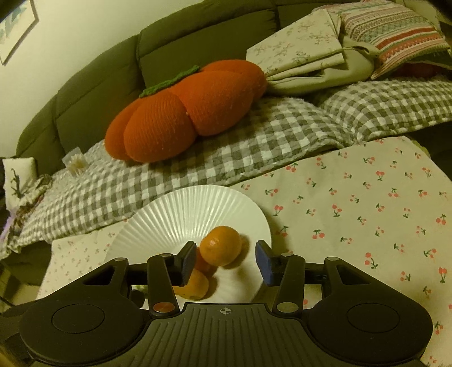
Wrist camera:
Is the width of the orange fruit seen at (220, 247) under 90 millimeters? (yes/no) yes
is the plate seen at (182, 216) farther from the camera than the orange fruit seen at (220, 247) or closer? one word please farther
